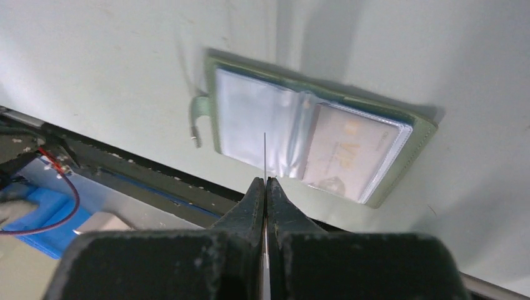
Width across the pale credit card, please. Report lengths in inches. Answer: 2.2
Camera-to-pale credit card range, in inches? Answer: 7.5
